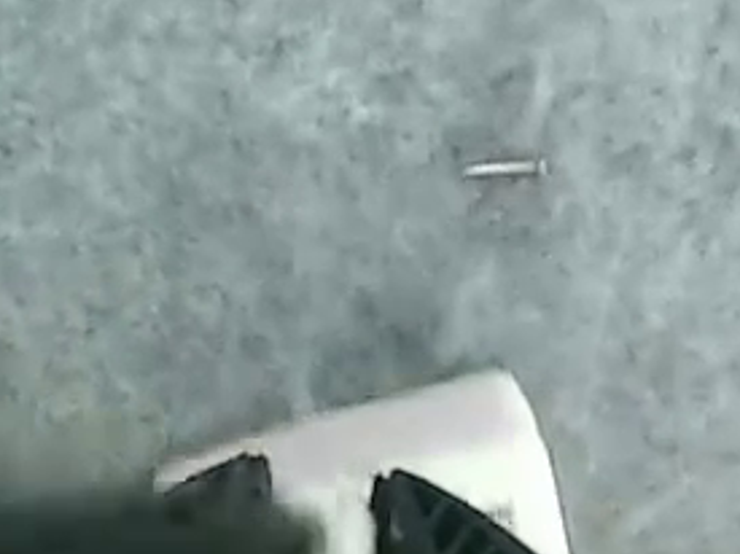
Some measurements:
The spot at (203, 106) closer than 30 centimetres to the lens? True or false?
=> true
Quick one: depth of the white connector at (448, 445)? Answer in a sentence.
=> I'd say 14.7 centimetres.
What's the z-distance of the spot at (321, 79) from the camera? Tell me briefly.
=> 14.0 centimetres, roughly.
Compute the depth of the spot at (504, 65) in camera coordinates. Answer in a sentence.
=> I'd say 14.2 centimetres.
